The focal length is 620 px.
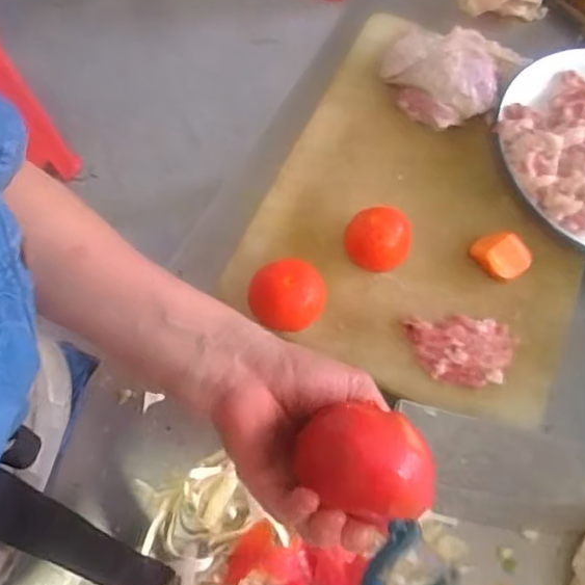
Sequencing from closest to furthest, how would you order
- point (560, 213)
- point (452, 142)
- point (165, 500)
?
point (165, 500) < point (560, 213) < point (452, 142)

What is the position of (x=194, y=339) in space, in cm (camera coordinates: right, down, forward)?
(-5.7, 2.6, 36.4)

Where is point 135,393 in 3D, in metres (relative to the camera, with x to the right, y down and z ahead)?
(-0.136, 0.085, 0.545)

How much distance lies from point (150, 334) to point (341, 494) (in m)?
0.136

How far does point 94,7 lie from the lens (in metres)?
1.685

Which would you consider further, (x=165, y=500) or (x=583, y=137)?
(x=583, y=137)

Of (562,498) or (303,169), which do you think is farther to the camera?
(303,169)

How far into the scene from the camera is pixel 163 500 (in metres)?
0.516

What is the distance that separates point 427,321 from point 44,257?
33.5 cm

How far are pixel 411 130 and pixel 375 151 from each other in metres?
0.051

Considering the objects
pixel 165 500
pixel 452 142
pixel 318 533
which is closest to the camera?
pixel 318 533

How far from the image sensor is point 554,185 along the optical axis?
568mm

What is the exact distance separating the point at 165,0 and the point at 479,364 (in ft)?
4.816

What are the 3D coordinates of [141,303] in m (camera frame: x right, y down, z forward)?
(-0.088, 0.006, 0.363)

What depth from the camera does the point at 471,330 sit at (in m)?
0.555

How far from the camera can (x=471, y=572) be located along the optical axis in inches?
20.34

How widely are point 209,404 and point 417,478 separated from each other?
119 mm

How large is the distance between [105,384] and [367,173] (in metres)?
0.316

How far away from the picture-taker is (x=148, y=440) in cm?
53.4

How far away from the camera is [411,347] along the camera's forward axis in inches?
21.85

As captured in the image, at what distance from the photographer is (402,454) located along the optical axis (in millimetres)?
331

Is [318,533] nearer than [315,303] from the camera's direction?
Yes

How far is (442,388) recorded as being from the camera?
0.546 m
